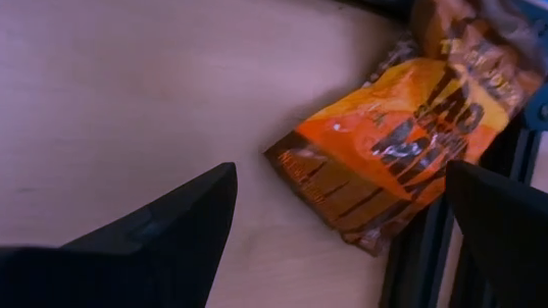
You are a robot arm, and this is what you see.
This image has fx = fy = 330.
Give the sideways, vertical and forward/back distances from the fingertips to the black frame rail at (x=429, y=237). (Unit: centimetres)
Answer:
right: 5.4 / down: 6.1 / forward: 4.5
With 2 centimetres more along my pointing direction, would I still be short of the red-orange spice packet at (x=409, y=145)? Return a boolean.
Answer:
true
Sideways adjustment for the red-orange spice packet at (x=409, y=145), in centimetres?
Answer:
right: 3.2
